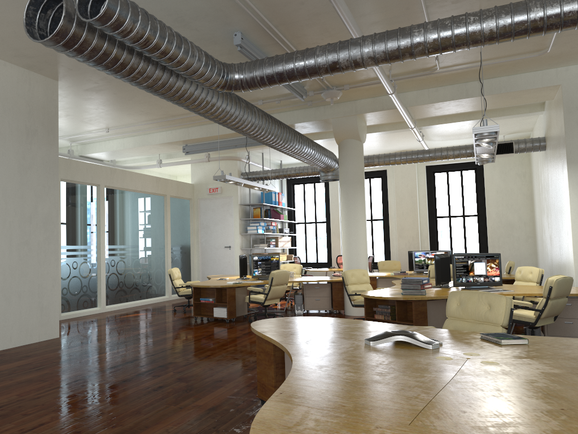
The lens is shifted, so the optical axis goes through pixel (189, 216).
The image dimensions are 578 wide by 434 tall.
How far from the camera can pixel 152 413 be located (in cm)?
447

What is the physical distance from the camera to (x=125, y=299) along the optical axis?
12712 millimetres

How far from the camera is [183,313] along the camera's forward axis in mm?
11369

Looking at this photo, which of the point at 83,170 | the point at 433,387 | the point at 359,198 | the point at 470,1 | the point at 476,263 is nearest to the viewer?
the point at 433,387

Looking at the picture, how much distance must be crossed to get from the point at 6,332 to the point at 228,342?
3.39 metres

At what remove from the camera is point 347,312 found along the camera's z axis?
1053cm

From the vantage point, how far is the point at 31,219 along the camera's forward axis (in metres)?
8.12

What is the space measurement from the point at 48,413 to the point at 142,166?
11.9 meters

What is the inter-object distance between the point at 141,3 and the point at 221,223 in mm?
9859

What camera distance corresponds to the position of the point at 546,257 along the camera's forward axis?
39.2 ft

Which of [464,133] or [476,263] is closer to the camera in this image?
[476,263]

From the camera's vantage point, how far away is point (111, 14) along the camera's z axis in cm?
420

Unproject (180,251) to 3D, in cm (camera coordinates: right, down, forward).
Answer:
(-25, 104, 1518)

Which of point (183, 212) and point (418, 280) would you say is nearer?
point (418, 280)

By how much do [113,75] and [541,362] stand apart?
445 cm

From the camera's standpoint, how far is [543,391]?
2.42 m

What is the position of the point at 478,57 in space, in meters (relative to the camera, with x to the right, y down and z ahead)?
(4.67, -2.57, 8.08)

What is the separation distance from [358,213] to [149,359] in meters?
5.92

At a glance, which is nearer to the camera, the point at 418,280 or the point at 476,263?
the point at 418,280

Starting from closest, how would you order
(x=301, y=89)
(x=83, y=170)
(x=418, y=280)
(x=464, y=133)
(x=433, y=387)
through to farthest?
(x=433, y=387), (x=418, y=280), (x=301, y=89), (x=83, y=170), (x=464, y=133)

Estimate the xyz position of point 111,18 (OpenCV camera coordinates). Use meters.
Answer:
(-0.66, -1.68, 4.23)

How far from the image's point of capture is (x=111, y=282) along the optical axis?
12.3 m

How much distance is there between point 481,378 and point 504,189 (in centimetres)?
1450
